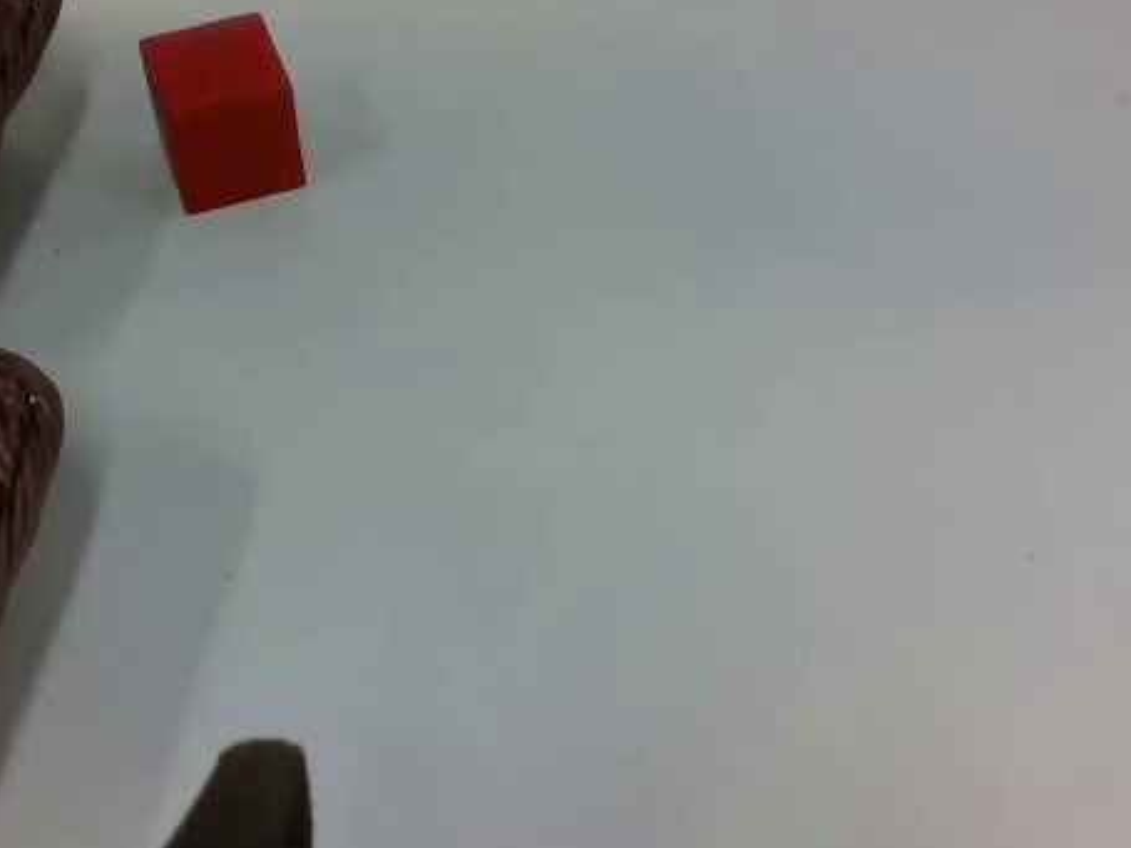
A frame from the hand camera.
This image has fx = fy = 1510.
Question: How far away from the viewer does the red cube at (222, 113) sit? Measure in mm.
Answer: 552

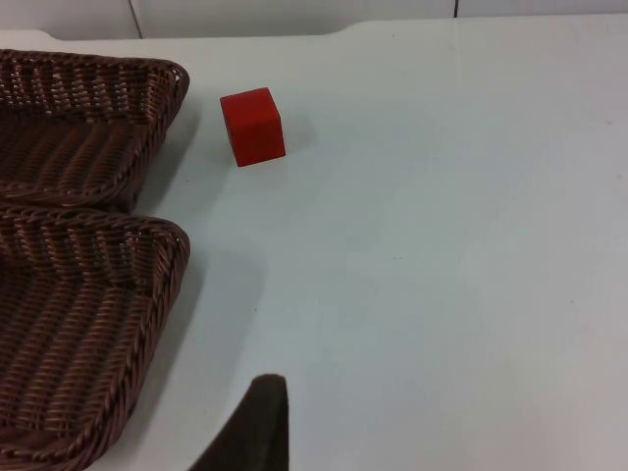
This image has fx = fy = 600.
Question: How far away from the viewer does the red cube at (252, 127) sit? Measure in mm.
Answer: 553

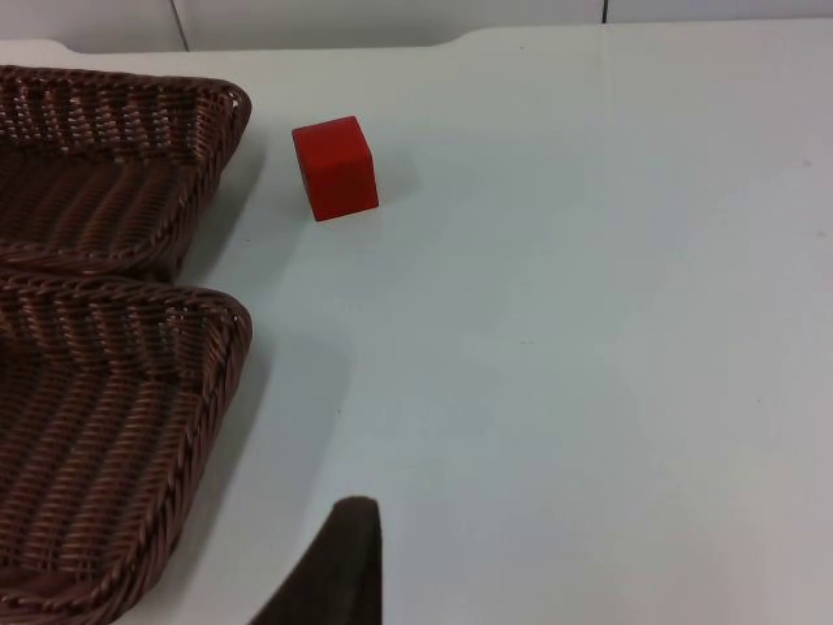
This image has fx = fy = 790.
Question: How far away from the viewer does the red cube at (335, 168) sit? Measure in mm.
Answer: 553

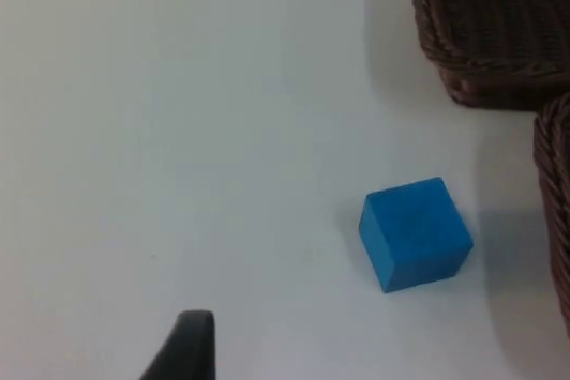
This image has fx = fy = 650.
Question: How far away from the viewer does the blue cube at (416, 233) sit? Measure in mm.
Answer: 394

